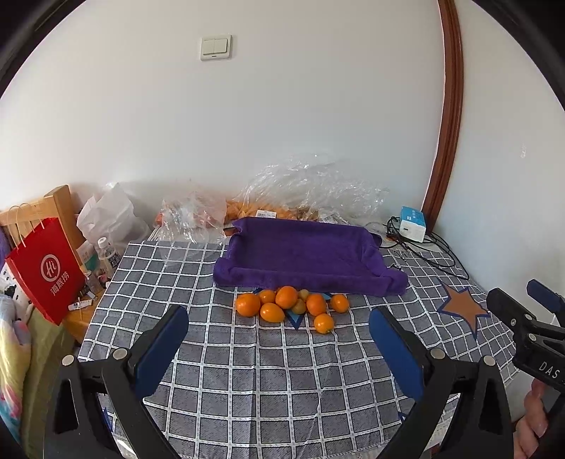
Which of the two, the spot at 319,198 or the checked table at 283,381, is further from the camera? the spot at 319,198
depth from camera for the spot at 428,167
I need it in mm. 639 mm
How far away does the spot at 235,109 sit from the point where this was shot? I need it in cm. 52.2 cm
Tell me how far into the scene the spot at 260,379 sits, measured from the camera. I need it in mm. 260 mm
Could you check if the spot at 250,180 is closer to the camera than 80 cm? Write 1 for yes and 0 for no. 1
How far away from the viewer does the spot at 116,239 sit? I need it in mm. 523 mm
